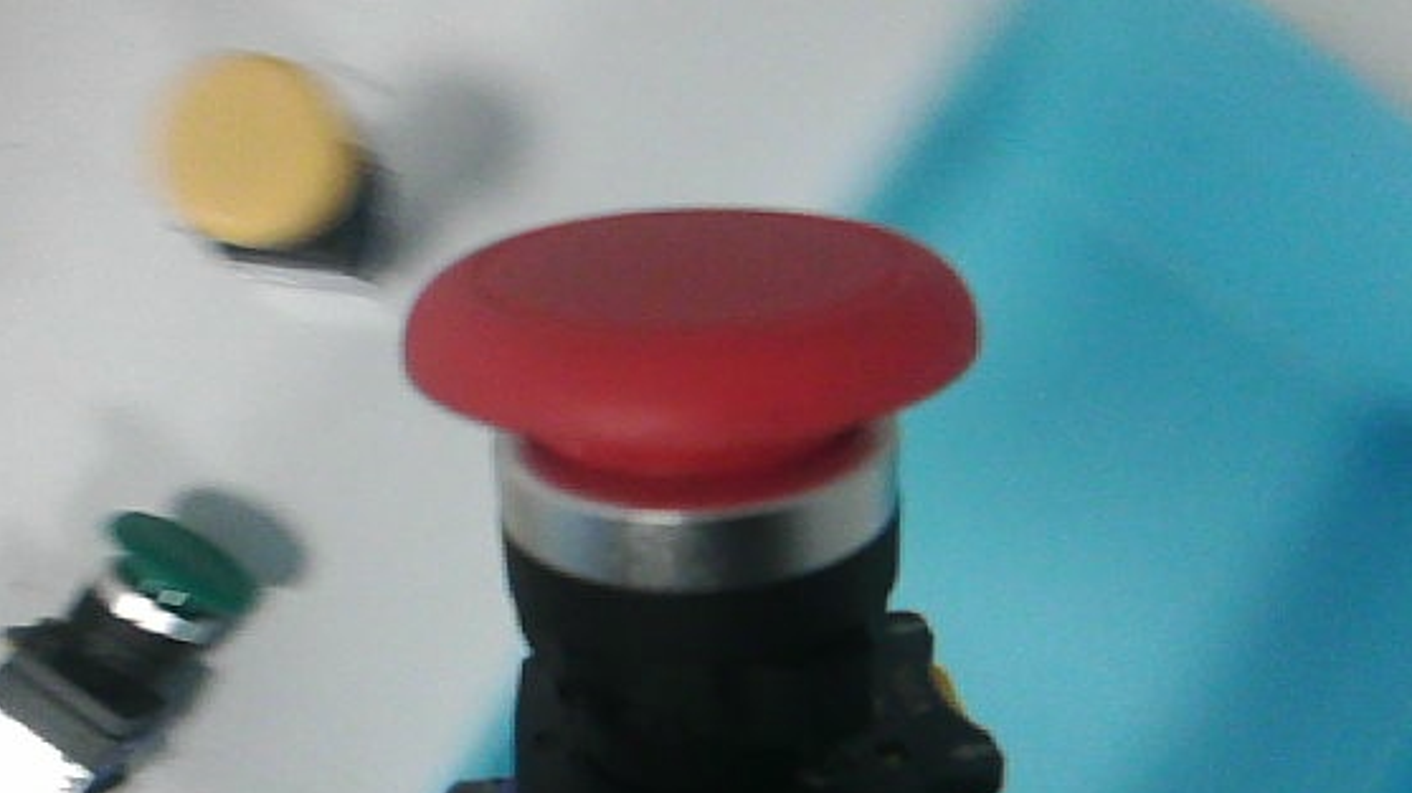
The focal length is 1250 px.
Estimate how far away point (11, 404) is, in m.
0.311
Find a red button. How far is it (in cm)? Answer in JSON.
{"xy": [657, 343], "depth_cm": 7.4}
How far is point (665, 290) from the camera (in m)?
0.079
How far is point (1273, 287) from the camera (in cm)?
32.1
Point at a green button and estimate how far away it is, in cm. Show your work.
Pixel: (168, 563)
Opposite edges: (110, 528), (247, 610)
Span in the image = √((247 − 110)² + (610 − 528)²) = 160 px
True span ≈ 3.5 cm
Depth = focal length × true span / span in the image = 1250 × 3.5 / 160 = 27.3 cm
